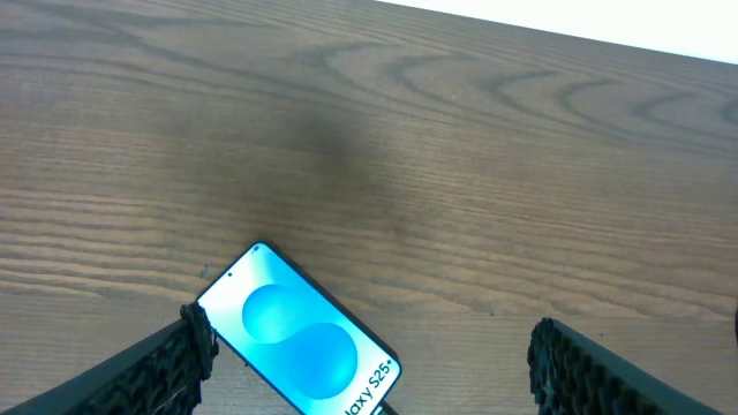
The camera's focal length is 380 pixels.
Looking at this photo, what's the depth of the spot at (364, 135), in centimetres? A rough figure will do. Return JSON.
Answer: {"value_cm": 37}
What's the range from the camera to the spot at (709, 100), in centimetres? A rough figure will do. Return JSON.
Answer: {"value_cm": 49}
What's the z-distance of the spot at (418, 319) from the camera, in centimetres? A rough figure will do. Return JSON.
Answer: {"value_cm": 32}
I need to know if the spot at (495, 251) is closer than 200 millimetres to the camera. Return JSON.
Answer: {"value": false}
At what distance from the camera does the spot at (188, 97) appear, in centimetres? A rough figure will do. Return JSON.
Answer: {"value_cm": 35}
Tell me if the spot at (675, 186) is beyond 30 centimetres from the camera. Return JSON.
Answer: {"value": true}
